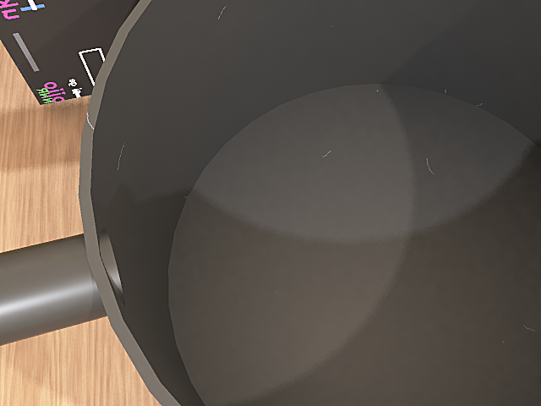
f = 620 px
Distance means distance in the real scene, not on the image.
Please determine how far apart the point at (245, 403) and the point at (82, 147) are. No need to be exact. About 0.13 meters
Please determine how far apart the point at (450, 8) and the point at (433, 292) are. No need to be exact. About 0.12 meters
Please determine how far apart the point at (39, 324) and the point at (205, 48) are. No need to be exact. About 0.12 meters
Does the point at (205, 48) lie beyond 0.1 meters of the camera? Yes
what depth is the point at (450, 8) at
No need to be exact. About 0.25 meters
Compute the depth of the point at (245, 105) in camera coordinates. No need to be exact. About 0.28 meters
